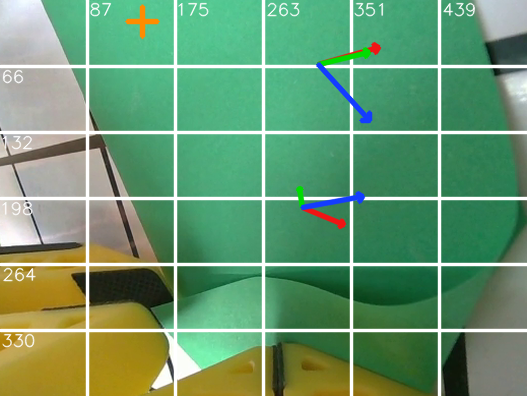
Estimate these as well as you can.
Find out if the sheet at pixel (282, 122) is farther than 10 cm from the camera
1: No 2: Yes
1
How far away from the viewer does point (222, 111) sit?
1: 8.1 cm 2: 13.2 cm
1
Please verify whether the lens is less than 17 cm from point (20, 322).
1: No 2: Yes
2
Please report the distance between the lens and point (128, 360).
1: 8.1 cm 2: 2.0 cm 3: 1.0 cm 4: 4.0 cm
1
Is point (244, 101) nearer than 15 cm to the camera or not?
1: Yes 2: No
1
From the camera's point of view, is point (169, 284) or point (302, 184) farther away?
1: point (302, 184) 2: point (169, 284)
2
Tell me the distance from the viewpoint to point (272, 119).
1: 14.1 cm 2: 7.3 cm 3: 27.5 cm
2
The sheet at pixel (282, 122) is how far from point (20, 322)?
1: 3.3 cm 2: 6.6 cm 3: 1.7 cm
2
